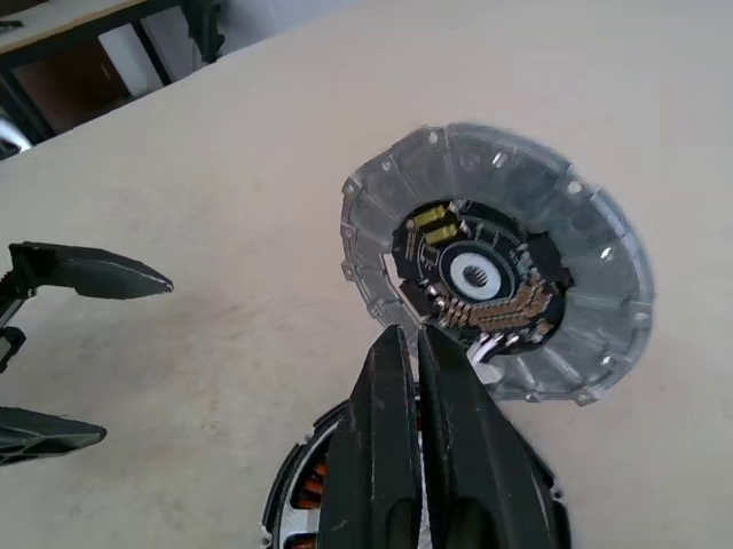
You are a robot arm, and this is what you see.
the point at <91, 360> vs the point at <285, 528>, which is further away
The point at <91, 360>
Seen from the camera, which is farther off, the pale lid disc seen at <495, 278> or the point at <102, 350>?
The point at <102, 350>
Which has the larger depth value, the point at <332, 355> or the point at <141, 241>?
The point at <141, 241>
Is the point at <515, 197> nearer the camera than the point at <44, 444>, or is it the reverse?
The point at <515, 197>
